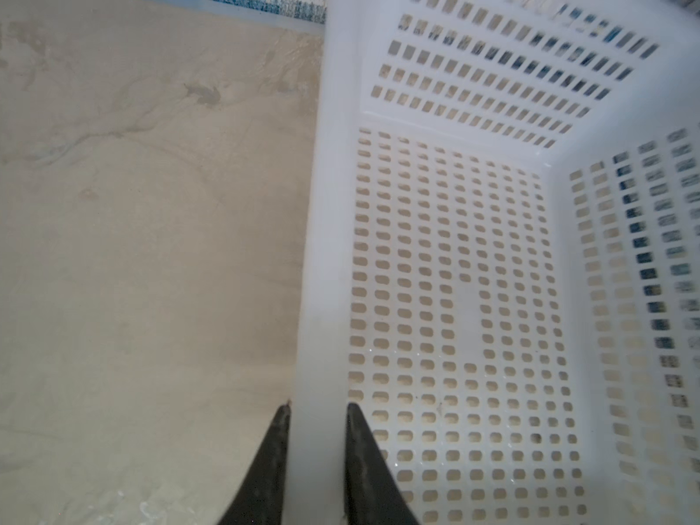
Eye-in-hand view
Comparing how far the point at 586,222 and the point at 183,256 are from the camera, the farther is the point at 586,222.
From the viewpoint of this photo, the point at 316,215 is 9cm away.
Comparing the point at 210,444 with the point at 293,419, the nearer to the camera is the point at 293,419.
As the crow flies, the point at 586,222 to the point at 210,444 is 29cm.
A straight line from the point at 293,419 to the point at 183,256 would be 14cm long.
